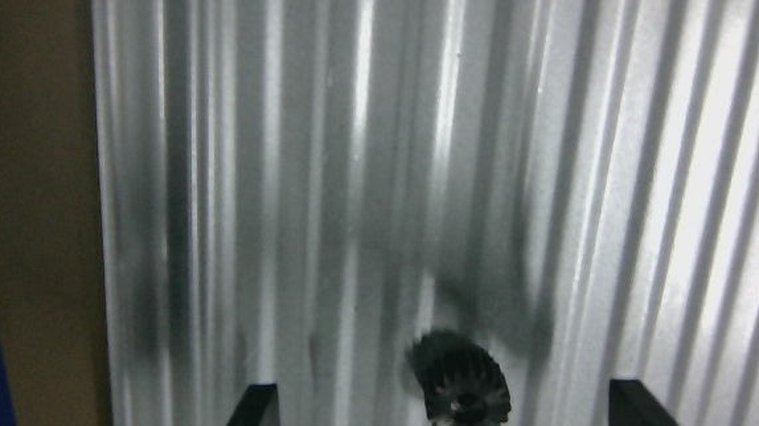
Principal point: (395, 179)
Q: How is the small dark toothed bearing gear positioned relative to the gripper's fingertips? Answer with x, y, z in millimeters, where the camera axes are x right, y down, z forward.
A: (6, -6, -7)
